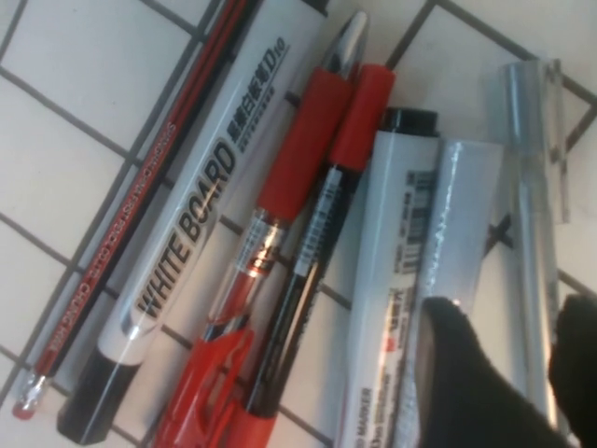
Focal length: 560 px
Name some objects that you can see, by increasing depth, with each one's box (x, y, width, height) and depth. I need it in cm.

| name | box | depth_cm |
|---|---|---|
| clear plastic pen | [502, 61, 66, 368] | 14.4 |
| black and red pen | [13, 0, 244, 420] | 14.9 |
| black and red pen | [225, 65, 170, 383] | 16.3 |
| red retractable pen | [155, 12, 212, 436] | 16.8 |

